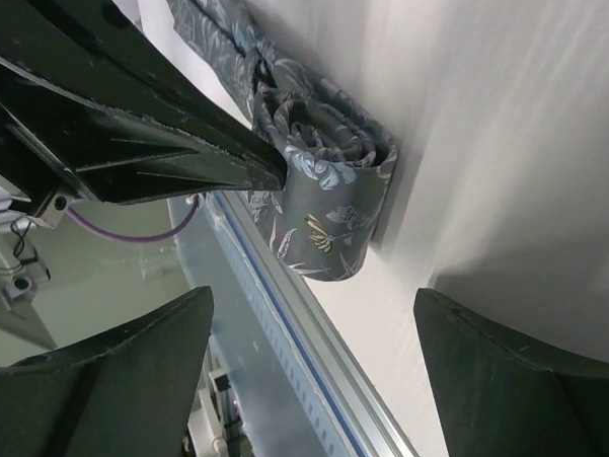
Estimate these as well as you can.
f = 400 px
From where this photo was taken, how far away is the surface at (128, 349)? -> 88 mm
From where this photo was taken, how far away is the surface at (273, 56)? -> 189 mm
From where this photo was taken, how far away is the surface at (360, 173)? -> 140 mm
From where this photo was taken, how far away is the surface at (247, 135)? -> 152 mm
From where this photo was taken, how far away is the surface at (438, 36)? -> 123 mm
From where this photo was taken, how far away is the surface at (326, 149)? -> 150 mm
